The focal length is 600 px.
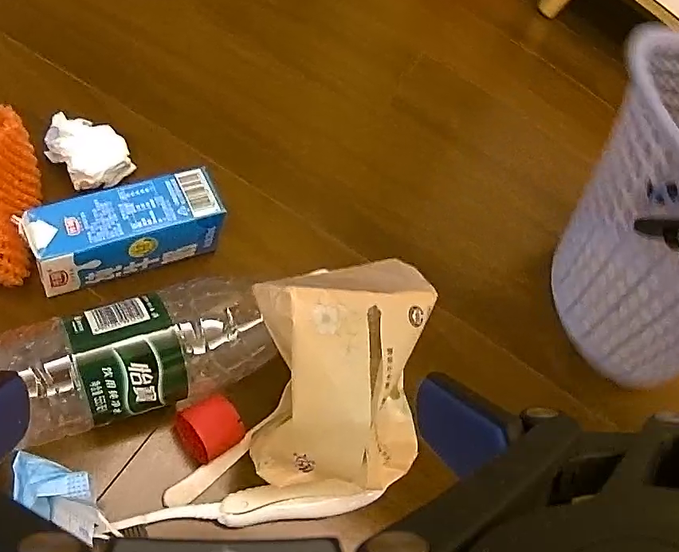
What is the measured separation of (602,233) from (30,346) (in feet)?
1.187

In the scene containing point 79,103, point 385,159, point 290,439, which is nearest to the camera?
point 290,439

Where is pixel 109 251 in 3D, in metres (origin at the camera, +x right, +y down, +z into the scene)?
(-0.137, -0.014, 0.334)

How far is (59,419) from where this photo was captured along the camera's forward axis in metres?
0.267

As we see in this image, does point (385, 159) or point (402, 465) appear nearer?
point (402, 465)

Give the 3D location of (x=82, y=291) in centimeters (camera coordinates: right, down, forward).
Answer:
(-16.5, 1.1, 35.6)

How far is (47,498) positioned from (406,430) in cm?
20.3

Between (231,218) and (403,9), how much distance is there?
385 mm

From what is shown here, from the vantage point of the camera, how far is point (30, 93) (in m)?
0.419

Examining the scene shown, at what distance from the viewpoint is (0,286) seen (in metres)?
0.336

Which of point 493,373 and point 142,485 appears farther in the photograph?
point 493,373

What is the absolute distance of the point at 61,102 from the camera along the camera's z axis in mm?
425

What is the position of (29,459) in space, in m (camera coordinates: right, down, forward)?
(-0.153, 0.097, 0.261)

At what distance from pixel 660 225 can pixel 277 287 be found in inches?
9.08

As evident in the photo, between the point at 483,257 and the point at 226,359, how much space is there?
10.02 inches

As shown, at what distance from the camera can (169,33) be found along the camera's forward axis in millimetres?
503

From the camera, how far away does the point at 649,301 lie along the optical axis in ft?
1.176

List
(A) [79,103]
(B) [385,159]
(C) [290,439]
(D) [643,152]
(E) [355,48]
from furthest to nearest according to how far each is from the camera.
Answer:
1. (E) [355,48]
2. (B) [385,159]
3. (A) [79,103]
4. (D) [643,152]
5. (C) [290,439]

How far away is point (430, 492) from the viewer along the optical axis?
370 millimetres

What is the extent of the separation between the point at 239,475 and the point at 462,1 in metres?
0.647

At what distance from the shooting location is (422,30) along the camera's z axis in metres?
0.635

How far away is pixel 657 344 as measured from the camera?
0.375 metres

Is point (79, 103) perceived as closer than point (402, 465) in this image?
No
